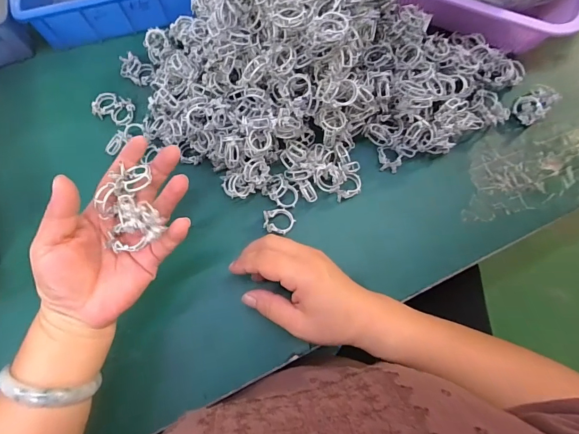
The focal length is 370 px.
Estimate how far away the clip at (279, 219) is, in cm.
37.6
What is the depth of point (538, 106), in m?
0.387
